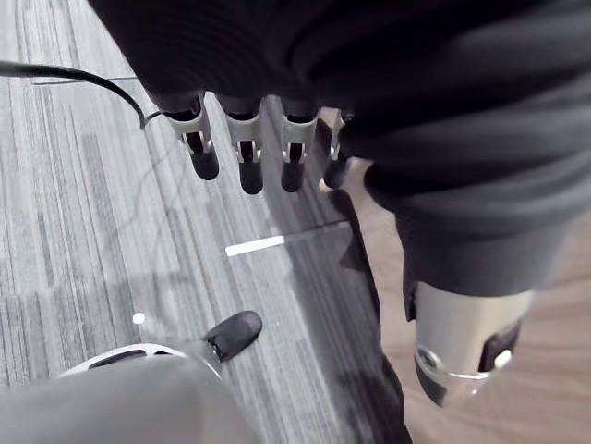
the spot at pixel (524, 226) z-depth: 5.3 cm
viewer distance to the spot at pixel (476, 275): 6.1 cm
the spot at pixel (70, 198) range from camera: 56.9 cm
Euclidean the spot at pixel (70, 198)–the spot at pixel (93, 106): 22.7 cm
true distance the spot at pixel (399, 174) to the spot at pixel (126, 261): 62.3 cm
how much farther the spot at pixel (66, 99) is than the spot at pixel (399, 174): 56.8 cm
